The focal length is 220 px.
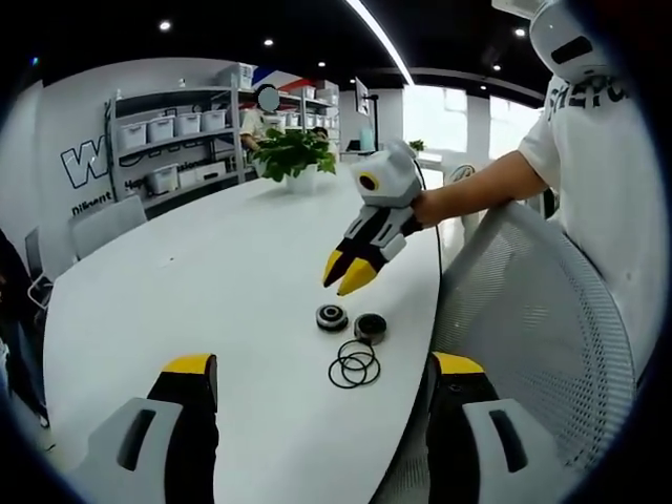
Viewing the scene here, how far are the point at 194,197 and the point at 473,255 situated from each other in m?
2.884

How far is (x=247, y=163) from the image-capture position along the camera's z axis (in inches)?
99.16

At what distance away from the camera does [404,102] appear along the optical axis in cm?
444.4

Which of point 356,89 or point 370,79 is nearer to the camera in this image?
point 356,89

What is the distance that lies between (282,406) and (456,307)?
0.281 meters

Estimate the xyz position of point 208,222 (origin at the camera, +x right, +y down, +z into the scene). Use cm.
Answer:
(-43.7, -11.9, 69.6)

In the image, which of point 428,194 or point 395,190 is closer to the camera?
point 395,190

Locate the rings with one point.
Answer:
(355, 368)

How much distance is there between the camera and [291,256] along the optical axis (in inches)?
18.21

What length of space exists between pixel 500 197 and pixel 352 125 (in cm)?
588.9

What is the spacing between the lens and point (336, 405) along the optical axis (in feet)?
0.629

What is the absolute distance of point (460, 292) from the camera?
1.018 feet

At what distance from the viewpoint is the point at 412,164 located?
0.235m

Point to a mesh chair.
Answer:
[525,315]

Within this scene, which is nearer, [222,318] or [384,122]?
[222,318]

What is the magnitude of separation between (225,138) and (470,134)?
530.4 centimetres

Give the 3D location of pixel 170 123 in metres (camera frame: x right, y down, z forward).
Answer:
(-1.516, -1.244, 1.394)

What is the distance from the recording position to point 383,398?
0.196 meters

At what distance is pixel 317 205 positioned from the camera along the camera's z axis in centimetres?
78.1
